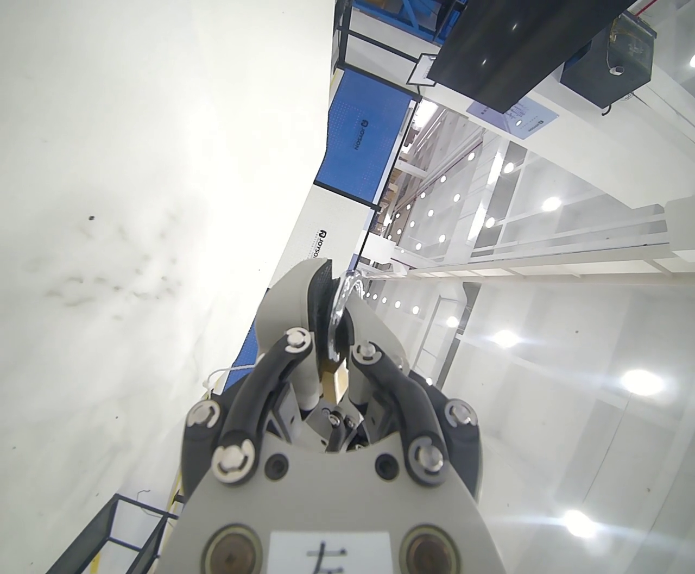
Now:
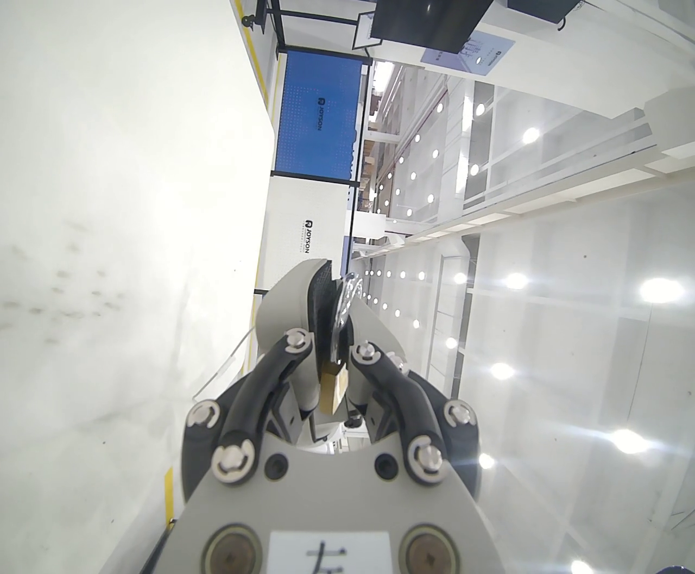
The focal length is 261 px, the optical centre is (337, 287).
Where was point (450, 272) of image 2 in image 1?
[444, 313]
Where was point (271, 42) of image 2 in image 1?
[333, 57]
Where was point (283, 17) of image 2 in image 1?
[350, 37]
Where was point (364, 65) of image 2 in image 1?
[412, 100]
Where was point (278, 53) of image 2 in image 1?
[336, 68]
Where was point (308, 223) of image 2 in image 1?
[322, 233]
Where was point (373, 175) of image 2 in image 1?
[393, 203]
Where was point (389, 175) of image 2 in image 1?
[407, 206]
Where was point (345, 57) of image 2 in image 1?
[396, 89]
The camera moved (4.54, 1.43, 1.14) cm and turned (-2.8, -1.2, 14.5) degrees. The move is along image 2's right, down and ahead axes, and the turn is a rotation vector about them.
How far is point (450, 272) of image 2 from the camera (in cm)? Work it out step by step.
Match in image 1: (444, 313)
Lens distortion: small
With the camera's turn undone = (444, 313) rotated by (2.8, 1.2, -14.5) degrees = (452, 272)
Shift in x = 452 - 450 = 2 px, too small to triangulate
Depth by eye ≈ 505.2 cm
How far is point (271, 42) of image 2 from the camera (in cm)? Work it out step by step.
Match in image 1: (333, 57)
Lens distortion: too large to triangulate
Depth by eye ≈ 267.9 cm
